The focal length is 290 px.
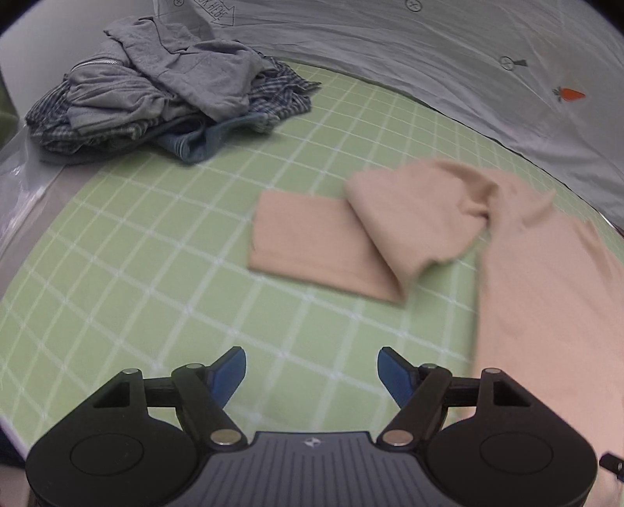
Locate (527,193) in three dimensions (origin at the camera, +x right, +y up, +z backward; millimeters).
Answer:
(332, 144, -342)

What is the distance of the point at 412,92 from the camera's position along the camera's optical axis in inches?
16.57

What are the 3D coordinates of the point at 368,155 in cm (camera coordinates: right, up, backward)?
(6.7, 15.4, -31.2)

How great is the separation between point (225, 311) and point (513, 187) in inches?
16.39

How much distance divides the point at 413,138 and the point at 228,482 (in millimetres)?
421

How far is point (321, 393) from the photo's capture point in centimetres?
18.5

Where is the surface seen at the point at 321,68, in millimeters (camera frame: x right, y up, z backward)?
(19, 417, -442)

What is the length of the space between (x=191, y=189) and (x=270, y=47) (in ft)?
1.390

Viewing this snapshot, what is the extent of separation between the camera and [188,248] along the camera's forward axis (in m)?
0.225

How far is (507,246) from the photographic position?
0.905 feet

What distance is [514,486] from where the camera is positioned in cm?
3.7

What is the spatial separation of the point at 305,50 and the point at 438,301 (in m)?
0.520

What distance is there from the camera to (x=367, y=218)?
9.47 inches

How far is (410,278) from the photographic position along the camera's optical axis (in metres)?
0.209

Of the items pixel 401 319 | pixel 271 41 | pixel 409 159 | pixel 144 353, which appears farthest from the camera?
pixel 271 41

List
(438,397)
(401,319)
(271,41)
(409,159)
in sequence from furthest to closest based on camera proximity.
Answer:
(271,41) → (409,159) → (401,319) → (438,397)

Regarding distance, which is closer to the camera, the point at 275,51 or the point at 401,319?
the point at 401,319

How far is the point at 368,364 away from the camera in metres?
0.198

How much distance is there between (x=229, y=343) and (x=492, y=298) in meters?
0.233

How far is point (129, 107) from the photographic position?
0.686 ft

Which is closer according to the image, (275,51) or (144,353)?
(144,353)

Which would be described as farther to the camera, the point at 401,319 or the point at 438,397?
the point at 401,319

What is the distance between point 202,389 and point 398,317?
0.169 meters
